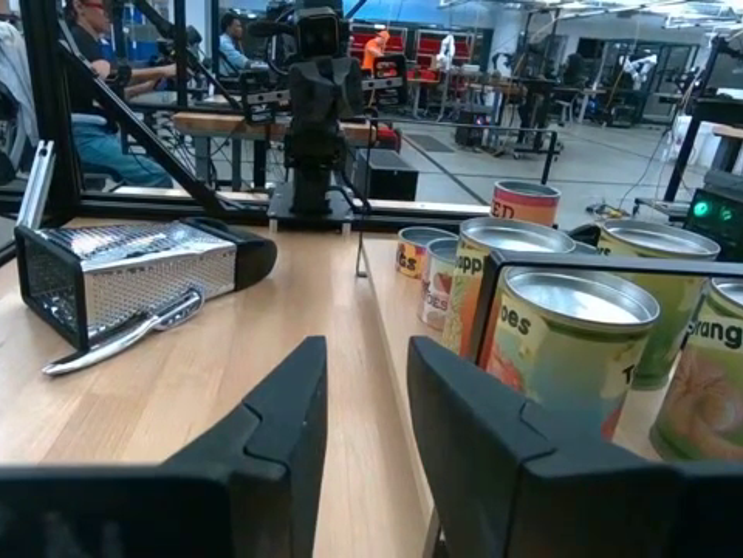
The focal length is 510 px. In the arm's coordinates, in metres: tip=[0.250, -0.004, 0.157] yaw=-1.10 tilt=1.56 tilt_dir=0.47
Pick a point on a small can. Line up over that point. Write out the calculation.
Small can: pixel (578, 316)
Going straight down, the gripper lands: below the image
Gap right in the image ~ 0.097 m
Gap up in the image ~ 0.096 m
Image right, in the arm's axes = (cos(yaw), sin(yaw)) = (cos(-1.10), sin(-1.10)) = (0.454, -0.891)
Image up, in the arm's axes = (-sin(yaw), cos(yaw)) = (0.891, 0.454)
Move = gap right * image right + gap up * image up = 0.097 * (0.454, -0.891) + 0.096 * (0.891, 0.454) = (0.130, -0.043) m
New position = tip + move = (0.250, -0.004) + (0.130, -0.043) = (0.380, -0.047) m
Distance to move = sqrt(0.130**2 + (-0.043)**2) = 0.137 m
Lined up already (within 0.02 m)? 0.137 >= 0.02, so no
